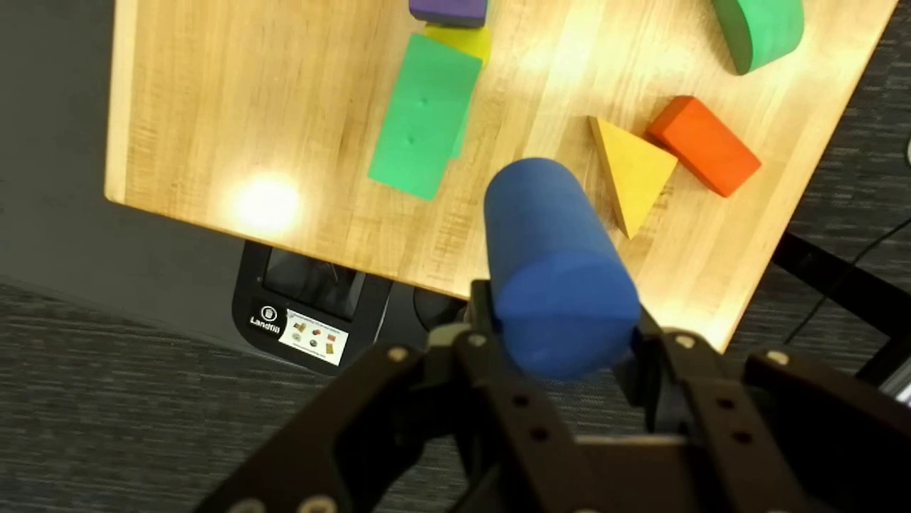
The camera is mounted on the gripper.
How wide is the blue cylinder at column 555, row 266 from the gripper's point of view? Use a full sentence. The real-world width of the blue cylinder at column 555, row 266 is close to 3.6 cm.
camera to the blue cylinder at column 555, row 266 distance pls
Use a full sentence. The distance between the lens and the blue cylinder at column 555, row 266 is 13.9 cm.
